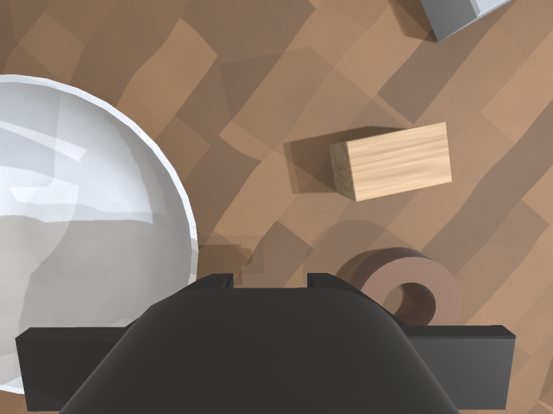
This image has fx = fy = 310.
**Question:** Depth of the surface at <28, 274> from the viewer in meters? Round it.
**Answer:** ~0.18 metres.

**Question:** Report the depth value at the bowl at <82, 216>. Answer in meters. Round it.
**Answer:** ~0.18 metres.

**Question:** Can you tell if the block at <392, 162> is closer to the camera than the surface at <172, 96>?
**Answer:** Yep.

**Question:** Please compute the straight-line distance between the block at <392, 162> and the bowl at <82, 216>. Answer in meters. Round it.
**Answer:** ~0.17 metres.

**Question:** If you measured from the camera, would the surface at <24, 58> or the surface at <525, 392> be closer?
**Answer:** The surface at <24, 58>.

